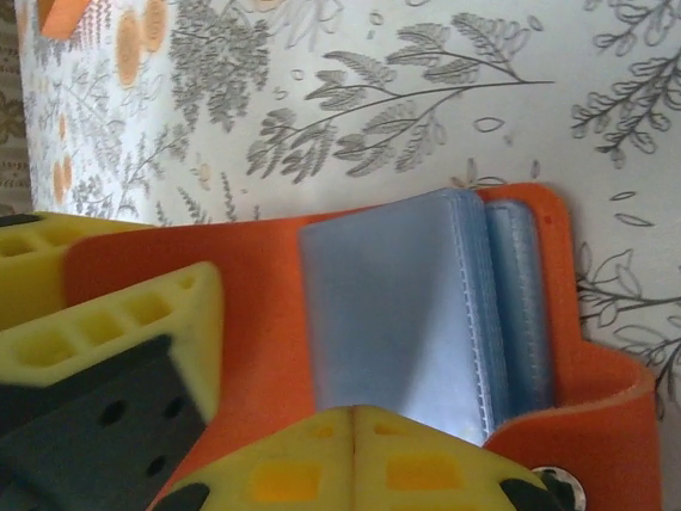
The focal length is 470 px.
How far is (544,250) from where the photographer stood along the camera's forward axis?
87 millimetres

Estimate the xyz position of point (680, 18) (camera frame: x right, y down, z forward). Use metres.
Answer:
(0.053, -0.037, 0.071)

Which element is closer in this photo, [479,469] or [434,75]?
[479,469]

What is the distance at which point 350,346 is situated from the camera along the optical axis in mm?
115

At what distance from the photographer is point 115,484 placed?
10.2cm

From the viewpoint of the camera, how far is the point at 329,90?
5.28 inches

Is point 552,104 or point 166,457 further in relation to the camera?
point 166,457

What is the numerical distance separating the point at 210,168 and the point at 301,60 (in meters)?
0.070

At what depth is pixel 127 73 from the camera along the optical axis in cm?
26.1

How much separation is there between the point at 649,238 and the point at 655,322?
0.014 m

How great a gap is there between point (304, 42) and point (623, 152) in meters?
0.098

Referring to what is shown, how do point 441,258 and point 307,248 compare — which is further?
point 307,248

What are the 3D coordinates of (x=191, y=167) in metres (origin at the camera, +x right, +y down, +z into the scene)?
(-0.066, -0.039, 0.207)

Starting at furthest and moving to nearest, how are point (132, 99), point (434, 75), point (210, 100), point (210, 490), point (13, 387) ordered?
point (132, 99) → point (210, 100) → point (434, 75) → point (13, 387) → point (210, 490)

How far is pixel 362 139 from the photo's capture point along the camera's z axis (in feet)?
0.412

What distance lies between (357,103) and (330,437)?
0.283ft

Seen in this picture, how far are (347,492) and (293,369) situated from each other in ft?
0.240

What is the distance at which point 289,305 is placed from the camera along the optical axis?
135 mm

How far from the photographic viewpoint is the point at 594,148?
0.268 ft

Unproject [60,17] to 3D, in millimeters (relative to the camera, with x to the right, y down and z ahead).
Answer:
(-192, -163, 318)

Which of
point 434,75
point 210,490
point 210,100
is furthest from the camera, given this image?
point 210,100

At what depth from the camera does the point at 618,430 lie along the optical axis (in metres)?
0.070

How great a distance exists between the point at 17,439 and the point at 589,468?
9.3 cm
